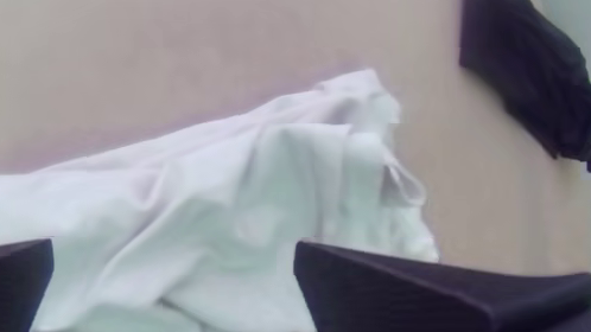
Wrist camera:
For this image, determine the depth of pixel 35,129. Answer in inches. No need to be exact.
Maybe 9in.

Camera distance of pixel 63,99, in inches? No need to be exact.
Close to 9in.

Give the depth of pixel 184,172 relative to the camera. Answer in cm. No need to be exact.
Close to 21cm.

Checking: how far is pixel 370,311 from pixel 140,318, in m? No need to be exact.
~0.17m

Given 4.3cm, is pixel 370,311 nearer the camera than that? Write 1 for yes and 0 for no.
0

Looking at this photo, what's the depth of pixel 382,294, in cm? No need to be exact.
8cm.

